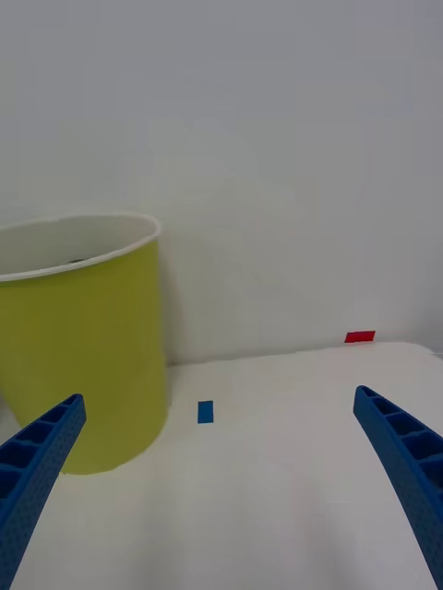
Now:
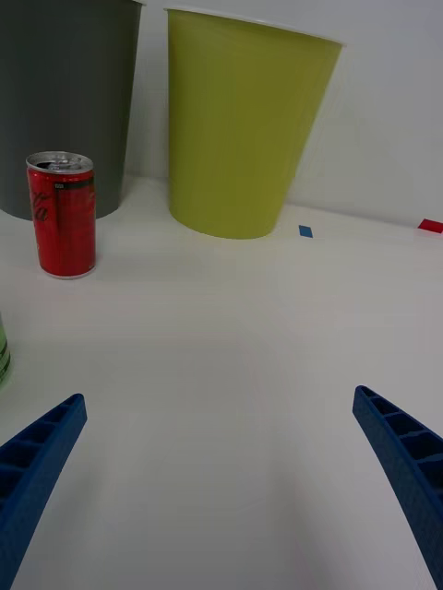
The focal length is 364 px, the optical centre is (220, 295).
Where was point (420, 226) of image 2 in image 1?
[346, 340]
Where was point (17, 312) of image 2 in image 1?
out of view
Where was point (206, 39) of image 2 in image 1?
out of view
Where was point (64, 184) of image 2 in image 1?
out of view
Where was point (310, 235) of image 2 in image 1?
[211, 418]
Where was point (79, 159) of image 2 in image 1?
out of view
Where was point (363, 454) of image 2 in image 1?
out of view
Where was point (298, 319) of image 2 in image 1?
out of view
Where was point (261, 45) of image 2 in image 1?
[27, 296]
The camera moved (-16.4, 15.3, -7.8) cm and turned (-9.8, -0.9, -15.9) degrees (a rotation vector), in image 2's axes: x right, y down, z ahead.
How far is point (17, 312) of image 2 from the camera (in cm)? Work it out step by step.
Same point in image 1: out of view, so can't triangulate
Depth by eye ~ 29.7 cm
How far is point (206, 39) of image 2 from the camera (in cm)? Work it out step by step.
Same point in image 1: out of view, so can't triangulate
Depth by eye ~ 34.3 cm
